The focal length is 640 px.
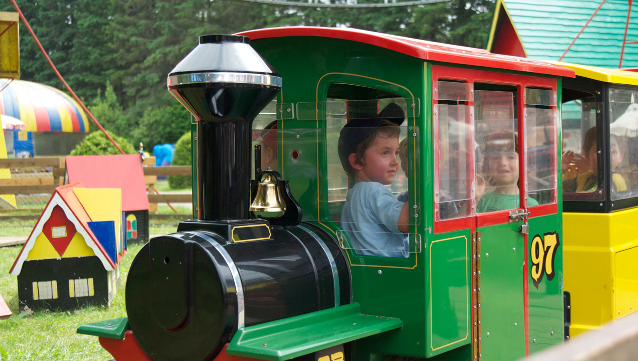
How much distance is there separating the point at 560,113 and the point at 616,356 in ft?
12.0

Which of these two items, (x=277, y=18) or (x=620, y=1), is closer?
(x=620, y=1)

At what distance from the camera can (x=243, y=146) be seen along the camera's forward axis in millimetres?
3010

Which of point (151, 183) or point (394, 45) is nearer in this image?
point (394, 45)

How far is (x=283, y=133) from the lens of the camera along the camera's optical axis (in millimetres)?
3490

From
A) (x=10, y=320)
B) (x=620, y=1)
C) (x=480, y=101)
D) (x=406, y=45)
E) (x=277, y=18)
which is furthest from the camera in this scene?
(x=277, y=18)

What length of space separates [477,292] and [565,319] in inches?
76.4

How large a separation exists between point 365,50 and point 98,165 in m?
7.93

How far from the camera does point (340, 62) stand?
3.26 metres

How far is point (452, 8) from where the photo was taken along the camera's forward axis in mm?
27984

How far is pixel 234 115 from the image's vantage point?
295 cm

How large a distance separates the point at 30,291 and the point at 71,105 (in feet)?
83.5

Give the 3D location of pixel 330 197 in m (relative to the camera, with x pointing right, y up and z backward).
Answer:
(0.06, -0.09, -3.37)

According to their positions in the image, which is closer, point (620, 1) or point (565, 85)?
point (565, 85)

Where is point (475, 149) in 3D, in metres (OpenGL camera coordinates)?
(0.86, 0.17, -3.52)

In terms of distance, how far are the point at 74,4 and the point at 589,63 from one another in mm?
29223

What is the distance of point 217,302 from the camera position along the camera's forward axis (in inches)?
104

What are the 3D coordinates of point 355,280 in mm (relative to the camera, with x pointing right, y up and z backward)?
(187, -507, -3262)

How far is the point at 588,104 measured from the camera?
499 centimetres

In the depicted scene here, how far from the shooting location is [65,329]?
563cm

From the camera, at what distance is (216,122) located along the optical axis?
9.71 feet

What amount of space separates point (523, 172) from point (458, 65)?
914 mm

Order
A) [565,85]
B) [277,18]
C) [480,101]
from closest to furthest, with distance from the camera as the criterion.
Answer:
[480,101] < [565,85] < [277,18]
